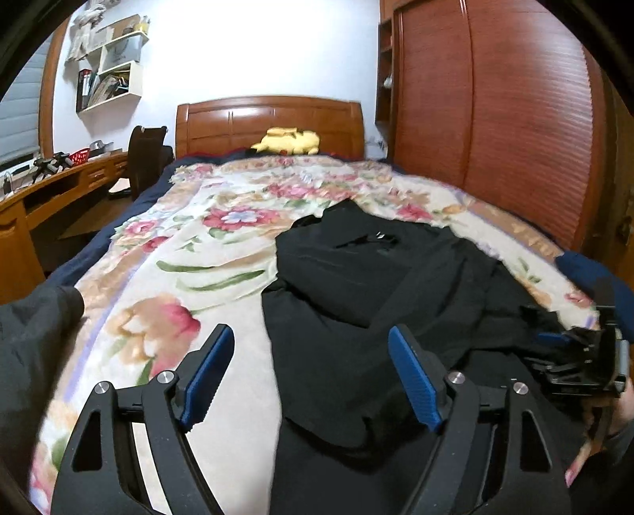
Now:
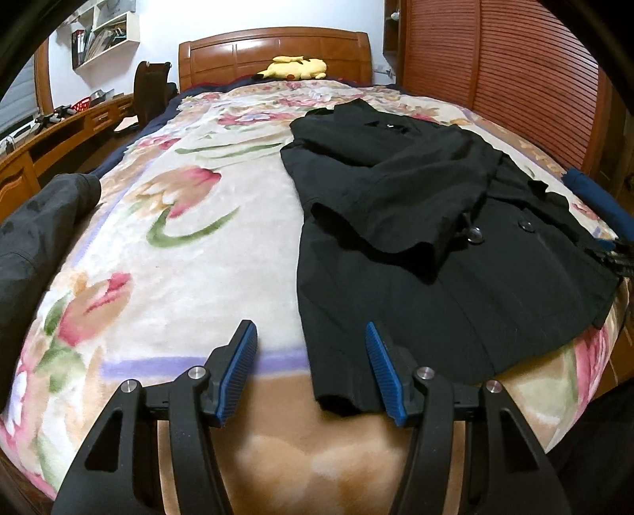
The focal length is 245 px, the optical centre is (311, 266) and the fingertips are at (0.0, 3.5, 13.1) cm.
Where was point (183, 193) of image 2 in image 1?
[163, 345]
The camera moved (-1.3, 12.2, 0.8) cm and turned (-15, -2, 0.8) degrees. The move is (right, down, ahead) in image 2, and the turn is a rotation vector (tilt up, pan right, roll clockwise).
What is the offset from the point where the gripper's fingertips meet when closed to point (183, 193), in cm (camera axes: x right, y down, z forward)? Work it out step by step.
In image 1: (163, 345)
Lens distortion: too large to triangulate
Depth by eye ≈ 26.9 cm
Right of the camera ≈ -16.1 cm
Down from the camera ≈ -9.2 cm
From the fingertips = (right, down, depth) − fingertips = (-16.1, -9.2, 26.9) − (0.0, 3.5, 13.1) = (-16.1, -12.7, 13.8) cm
Between the fingers? no
